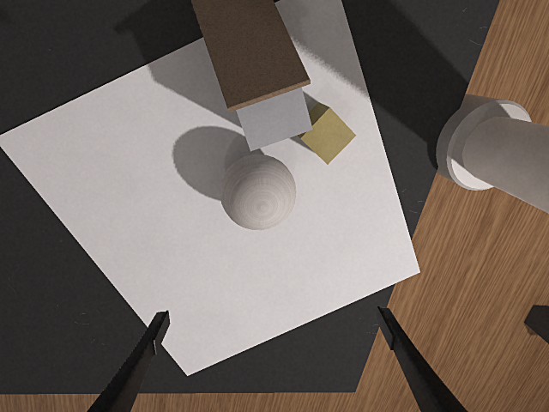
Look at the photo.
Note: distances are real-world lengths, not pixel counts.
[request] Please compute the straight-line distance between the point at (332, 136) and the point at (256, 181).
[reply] 7.7 cm
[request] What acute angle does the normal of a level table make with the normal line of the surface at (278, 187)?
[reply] 36 deg
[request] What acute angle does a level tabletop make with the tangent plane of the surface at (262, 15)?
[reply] 46 deg
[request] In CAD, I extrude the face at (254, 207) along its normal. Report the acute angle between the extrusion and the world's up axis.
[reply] 11 deg
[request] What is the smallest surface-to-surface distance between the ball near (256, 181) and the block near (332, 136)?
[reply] 2.6 cm
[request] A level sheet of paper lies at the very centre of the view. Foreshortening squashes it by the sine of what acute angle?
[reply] 65 deg
